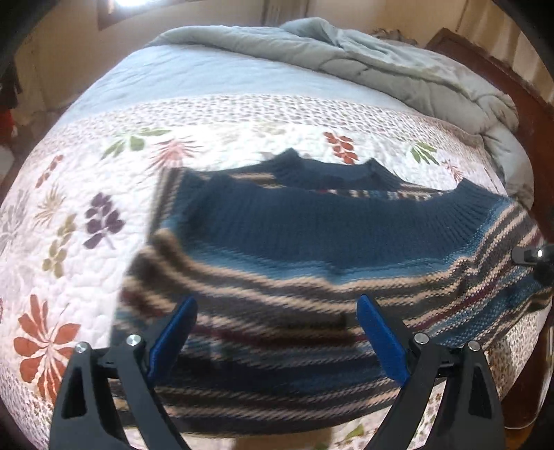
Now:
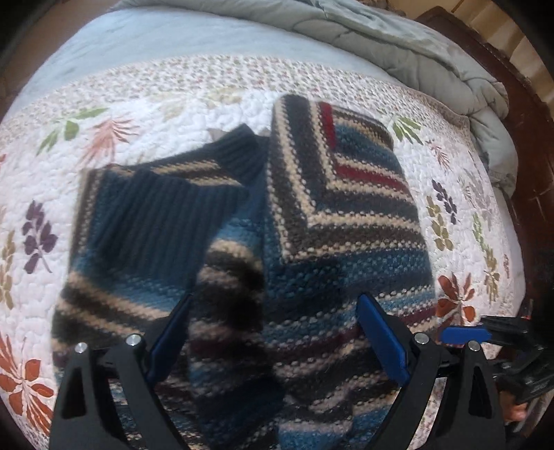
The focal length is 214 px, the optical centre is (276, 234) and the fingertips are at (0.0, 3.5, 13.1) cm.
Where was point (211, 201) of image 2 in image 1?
[276, 198]
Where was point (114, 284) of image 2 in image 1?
[192, 248]
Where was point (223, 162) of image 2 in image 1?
[278, 174]
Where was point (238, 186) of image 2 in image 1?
[297, 189]
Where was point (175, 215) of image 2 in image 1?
[248, 206]
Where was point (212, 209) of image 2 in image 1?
[277, 204]
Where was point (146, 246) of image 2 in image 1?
[224, 224]
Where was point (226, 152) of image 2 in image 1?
[279, 168]
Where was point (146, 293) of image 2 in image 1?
[221, 257]
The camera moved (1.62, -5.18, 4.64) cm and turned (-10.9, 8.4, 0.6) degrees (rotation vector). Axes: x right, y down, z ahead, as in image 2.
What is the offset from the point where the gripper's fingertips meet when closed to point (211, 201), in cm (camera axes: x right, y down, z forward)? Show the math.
In image 1: (276, 198)
Lens distortion: small
Corrected for the turn = (276, 198) rotated by (10.9, -8.4, -0.6) degrees = (243, 154)
Parallax in y = 154 - 201 = -47 px
Pixels from centre = 154 - 234 = -80 px
Depth = (focal length * move down - pixels from centre * move ahead) / parallax = (214 * (-5.18) - (-80) * 4.64) / (-47) = (-1108.52 - (-371.2)) / (-47) = -737.32 / (-47) = 15.7 cm
Right of the camera ≈ -5.0 cm
Down from the camera ≈ -2.6 cm
Offset = (right, down, depth) - fingertips = (-5.0, -2.6, 15.7) - (0.0, 3.5, 13.1) = (-5.0, -6.1, 2.6) cm
Between the fingers? no
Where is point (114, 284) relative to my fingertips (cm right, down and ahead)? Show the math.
In image 1: (192, 248)
Lens distortion: too large to triangulate
Depth by eye ≈ 11.3 cm
Right of the camera ≈ -11.2 cm
Down from the camera ≈ 3.4 cm
Offset = (right, down, depth) - fingertips = (-11.2, 3.4, 11.3) - (0.0, 3.5, 13.1) = (-11.2, -0.1, -1.8) cm
Between the fingers? no
